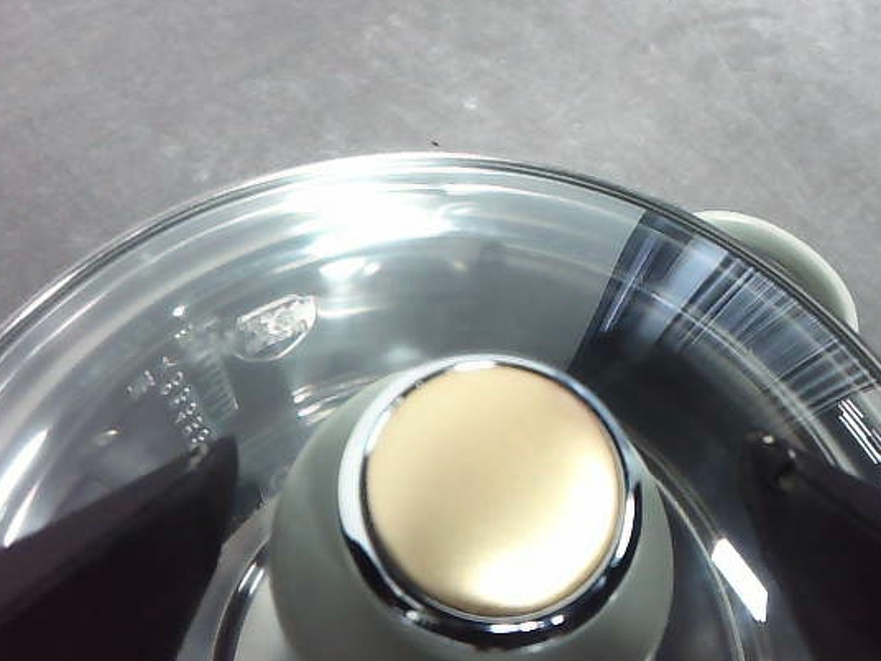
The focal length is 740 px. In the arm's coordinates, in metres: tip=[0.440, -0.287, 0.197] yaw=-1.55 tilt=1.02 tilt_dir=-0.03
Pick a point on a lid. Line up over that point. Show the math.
Lid: at (240, 316)
Spot straight below the gripper: (491, 456)
Gap right in the picture ≈ -0.064 m
Gap up in the picture ≈ 0.060 m
Picture right, in the arm's axes = (cos(yaw), sin(yaw)) = (cos(-1.55), sin(-1.55)) = (0.021, -1.000)
Picture up, in the arm's axes = (-sin(yaw), cos(yaw)) = (1.000, 0.021)
Move = gap right * picture right + gap up * picture up = -0.064 * (0.021, -1.000) + 0.060 * (1.000, 0.021) = (0.059, 0.065) m
Target = tip + move = (0.440, -0.287) + (0.059, 0.065) = (0.499, -0.222) m
Length of the move = sqrt(0.059^2 + 0.065^2) = 0.088 m
Lined up to begin with (within 0.02 m)? 0.088 >= 0.02, so no
